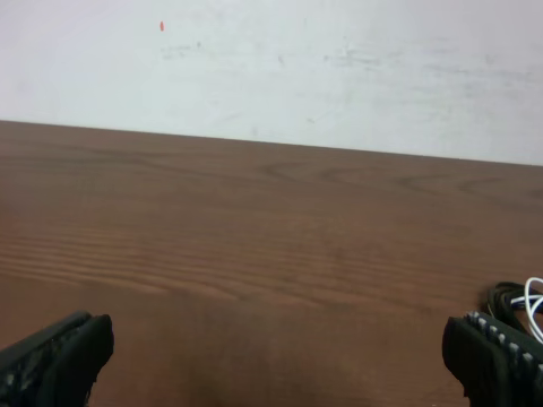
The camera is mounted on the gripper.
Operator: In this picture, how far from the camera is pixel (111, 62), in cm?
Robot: 57.3 cm.
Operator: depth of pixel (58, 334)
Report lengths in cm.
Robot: Looks like 7.7 cm.
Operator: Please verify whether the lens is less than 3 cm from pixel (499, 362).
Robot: No.
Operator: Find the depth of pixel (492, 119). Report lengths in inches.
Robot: Close to 22.3 in.
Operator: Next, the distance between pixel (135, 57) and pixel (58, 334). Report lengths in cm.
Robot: Straight line: 57.4 cm.
